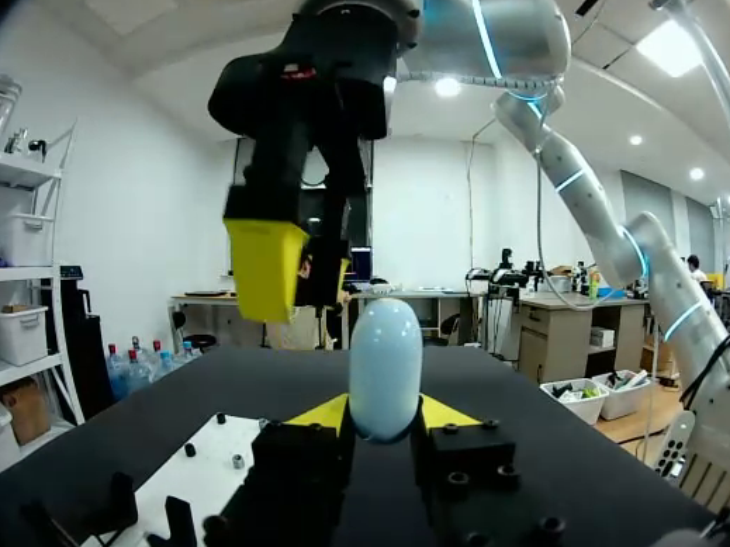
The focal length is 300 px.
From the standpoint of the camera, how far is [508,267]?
82.42 inches

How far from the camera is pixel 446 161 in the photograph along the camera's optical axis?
2.901 metres

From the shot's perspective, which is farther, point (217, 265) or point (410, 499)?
point (217, 265)

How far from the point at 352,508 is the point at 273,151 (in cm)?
25.0

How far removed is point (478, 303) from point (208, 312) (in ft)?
8.641

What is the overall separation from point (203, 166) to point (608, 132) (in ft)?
14.474

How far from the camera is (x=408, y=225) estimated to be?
2922mm

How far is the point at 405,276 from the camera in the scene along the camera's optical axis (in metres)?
2.886

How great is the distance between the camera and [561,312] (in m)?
1.463

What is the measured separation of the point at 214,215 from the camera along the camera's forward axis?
301.5 cm

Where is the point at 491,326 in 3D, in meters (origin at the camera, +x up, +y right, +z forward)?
(-0.460, 1.096, 2.376)

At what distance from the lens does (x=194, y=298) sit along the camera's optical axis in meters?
2.236

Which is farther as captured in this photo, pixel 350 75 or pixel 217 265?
pixel 217 265

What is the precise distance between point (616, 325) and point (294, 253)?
2.211 meters

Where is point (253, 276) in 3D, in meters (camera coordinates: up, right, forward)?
(-0.001, -0.040, 0.101)

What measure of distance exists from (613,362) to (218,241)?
12.488 feet

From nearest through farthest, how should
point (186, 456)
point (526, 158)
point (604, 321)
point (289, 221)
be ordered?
point (289, 221), point (186, 456), point (604, 321), point (526, 158)

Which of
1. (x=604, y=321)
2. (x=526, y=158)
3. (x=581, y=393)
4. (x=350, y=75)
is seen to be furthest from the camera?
(x=526, y=158)

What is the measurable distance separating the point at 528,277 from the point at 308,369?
1.750 m

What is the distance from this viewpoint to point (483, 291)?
227.5 centimetres

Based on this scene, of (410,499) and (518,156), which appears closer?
(410,499)

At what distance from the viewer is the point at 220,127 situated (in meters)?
2.621

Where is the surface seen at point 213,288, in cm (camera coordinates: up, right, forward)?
(-15.5, -167.5, 295.8)
